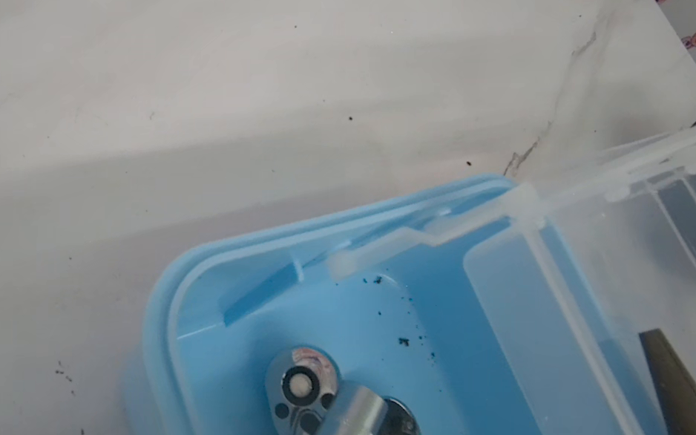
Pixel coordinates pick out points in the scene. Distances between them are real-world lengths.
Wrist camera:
What's the spatial distance between the spot at pixel (485,83) and the spot at pixel (384,243)?

23.0 cm

If you measured from the camera, how much farther would the spot at pixel (362,327) be than the spot at pixel (156,225)?

3.8 cm

What distance separates the spot at pixel (371,125) from the camera?

28.6 cm

